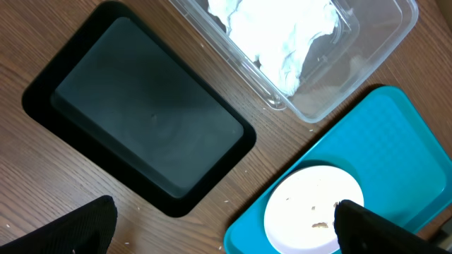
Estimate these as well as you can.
Prompt: Sideways, where's the teal tray @ (x=380, y=144) compared to the fingertips? Answer in a sentence.
Response: Centering the tool tip on the teal tray @ (x=380, y=144) calls for a sideways translation of 280 mm right.

Prompt: What distance separates the teal tray @ (x=380, y=144) from the camera? Answer in a sentence.
Response: Seen from the camera, the teal tray @ (x=380, y=144) lies at a depth of 416 mm.

